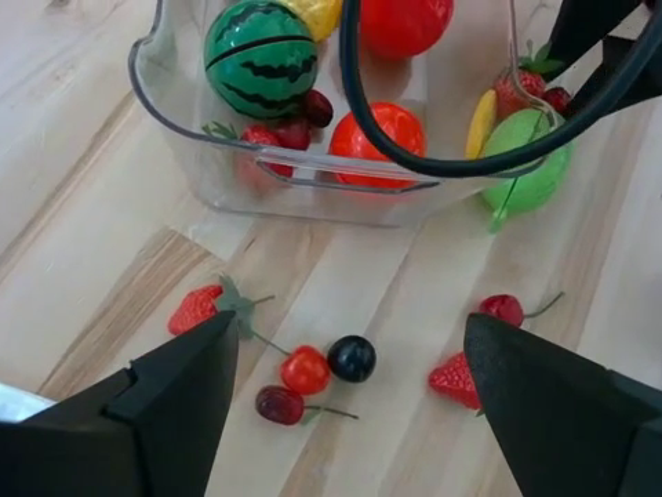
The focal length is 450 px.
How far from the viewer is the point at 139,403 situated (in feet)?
0.199

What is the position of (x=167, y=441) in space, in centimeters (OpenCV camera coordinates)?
(-2.5, 2.9, 6.6)

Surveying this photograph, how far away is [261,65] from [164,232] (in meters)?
0.103

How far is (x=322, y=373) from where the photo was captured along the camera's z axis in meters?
0.228

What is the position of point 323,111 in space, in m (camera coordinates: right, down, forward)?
(-0.005, -0.079, 0.258)

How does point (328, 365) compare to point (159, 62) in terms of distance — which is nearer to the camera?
point (328, 365)

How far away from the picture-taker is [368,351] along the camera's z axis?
0.235 m

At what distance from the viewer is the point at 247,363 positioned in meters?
0.238

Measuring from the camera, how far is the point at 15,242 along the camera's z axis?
227mm

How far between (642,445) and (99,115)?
279 millimetres

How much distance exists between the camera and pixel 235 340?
0.100m

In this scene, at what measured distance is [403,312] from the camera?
10.40 inches

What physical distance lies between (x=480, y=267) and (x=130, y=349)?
0.687 feet

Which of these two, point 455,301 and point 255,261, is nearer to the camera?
point 255,261

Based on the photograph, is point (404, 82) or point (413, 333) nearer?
point (413, 333)

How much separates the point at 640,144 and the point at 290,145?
0.863ft

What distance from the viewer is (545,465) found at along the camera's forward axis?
78 millimetres

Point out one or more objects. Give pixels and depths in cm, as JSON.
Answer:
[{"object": "striped melon", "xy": [264, 55], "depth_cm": 21.8}]
